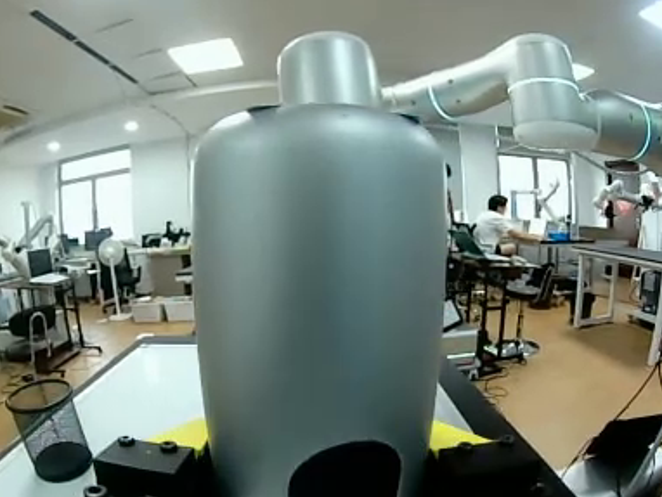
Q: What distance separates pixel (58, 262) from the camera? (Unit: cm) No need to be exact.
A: The depth is 266 cm.
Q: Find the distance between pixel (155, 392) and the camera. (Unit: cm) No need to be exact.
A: Roughly 51 cm.
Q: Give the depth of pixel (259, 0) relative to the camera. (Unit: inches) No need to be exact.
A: Pixel (259, 0) sits about 86 in away.
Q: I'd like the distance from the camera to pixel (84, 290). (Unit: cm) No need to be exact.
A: About 480 cm.
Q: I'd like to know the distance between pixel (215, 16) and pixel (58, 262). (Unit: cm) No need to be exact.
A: Close to 250 cm.
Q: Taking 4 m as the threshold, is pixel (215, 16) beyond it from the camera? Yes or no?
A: no
